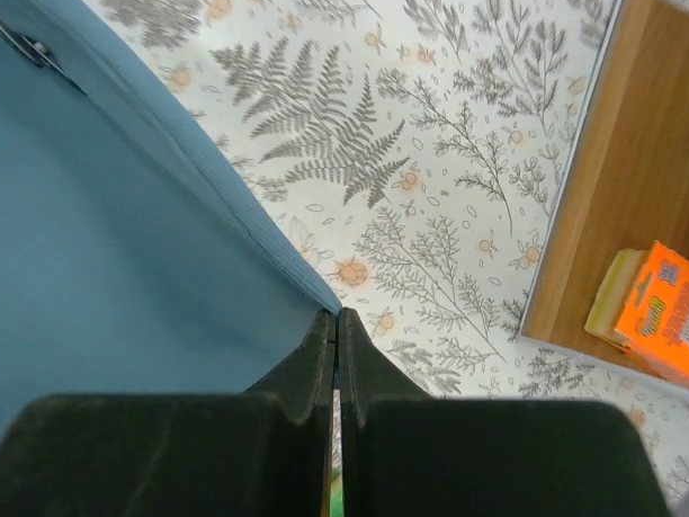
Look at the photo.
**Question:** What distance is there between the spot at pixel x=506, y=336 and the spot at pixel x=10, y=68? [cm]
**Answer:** About 39.0 centimetres, straight-line.

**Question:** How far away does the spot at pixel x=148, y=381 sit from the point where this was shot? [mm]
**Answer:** Maybe 280 millimetres.

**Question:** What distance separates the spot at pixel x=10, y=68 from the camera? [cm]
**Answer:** 27.3 centimetres, roughly.

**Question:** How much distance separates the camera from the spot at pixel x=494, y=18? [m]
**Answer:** About 0.343 metres.

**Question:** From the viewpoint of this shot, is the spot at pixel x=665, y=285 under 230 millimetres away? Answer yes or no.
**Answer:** no

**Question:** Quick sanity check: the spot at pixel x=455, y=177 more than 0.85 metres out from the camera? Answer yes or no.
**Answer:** no

